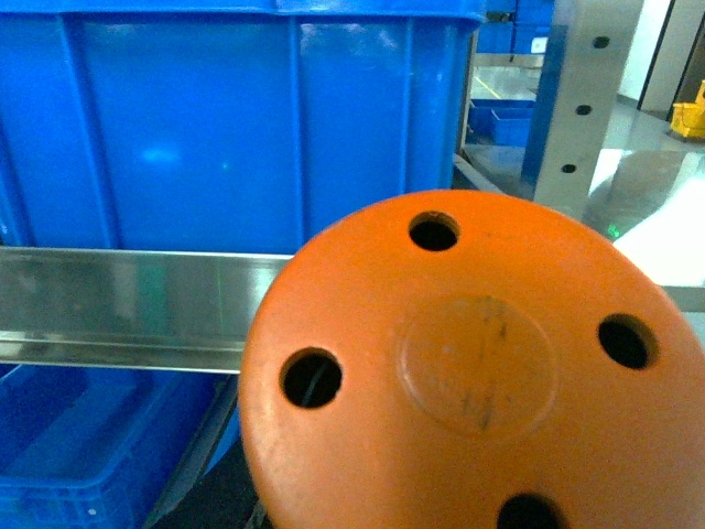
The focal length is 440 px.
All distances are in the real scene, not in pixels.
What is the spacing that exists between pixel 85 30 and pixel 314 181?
154mm

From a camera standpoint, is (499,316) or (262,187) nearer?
(499,316)

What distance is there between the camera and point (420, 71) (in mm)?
249

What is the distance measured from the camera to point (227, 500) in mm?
70

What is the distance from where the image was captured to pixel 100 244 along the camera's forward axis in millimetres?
307

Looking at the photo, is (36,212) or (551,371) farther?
(36,212)

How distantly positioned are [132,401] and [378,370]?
1088 mm

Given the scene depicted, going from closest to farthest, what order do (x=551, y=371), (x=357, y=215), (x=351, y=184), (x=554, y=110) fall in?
(x=551, y=371), (x=357, y=215), (x=351, y=184), (x=554, y=110)

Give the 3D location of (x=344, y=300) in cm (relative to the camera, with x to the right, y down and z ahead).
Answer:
(-0.3, 0.4, 7.4)

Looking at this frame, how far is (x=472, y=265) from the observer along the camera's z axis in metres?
0.075

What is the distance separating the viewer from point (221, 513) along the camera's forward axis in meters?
0.068

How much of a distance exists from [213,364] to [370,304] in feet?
0.846

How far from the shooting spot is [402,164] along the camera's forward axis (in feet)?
0.876

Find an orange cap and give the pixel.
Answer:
[474,376]

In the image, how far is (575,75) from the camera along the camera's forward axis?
1.114 ft

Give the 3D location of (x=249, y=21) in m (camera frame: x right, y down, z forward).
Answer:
(-0.061, -0.140, 0.243)

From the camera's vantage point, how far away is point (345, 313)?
0.238ft
